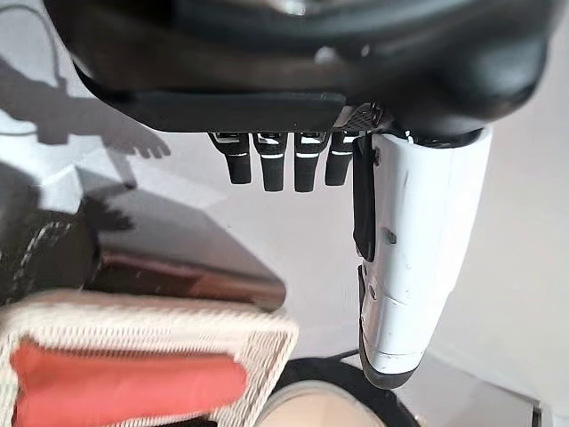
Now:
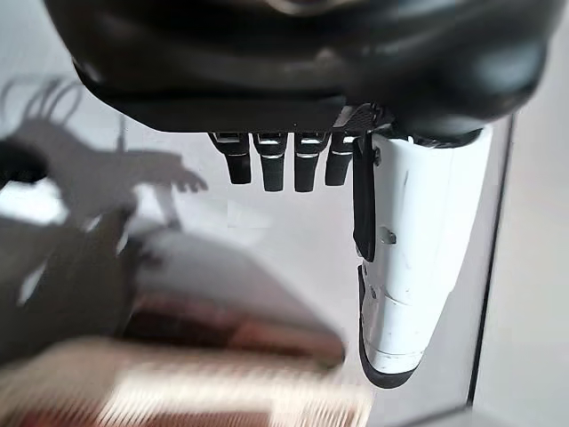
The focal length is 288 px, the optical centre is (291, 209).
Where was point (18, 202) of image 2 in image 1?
out of view
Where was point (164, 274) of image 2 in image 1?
[126, 232]
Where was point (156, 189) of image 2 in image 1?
[113, 151]
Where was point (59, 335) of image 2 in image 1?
[20, 286]
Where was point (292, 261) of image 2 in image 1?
[248, 222]
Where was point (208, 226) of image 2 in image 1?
[166, 187]
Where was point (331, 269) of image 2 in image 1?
[283, 230]
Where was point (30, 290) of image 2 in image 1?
out of view
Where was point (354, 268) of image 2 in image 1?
[305, 229]
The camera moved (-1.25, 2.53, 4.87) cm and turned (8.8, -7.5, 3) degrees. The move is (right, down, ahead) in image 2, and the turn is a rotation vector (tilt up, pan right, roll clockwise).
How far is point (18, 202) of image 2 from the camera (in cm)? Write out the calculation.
Match in image 1: out of view, so can't triangulate
Depth by eye ≈ 38.3 cm
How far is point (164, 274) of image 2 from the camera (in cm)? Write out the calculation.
Match in image 1: (126, 232)
Lens distortion: small
With the camera's turn undone = (126, 232) rotated by (-8.8, 7.5, -3) degrees = (172, 282)
Parallax in x = 172 - 164 = 8 px, too small to triangulate
Depth by eye ≈ 49.4 cm
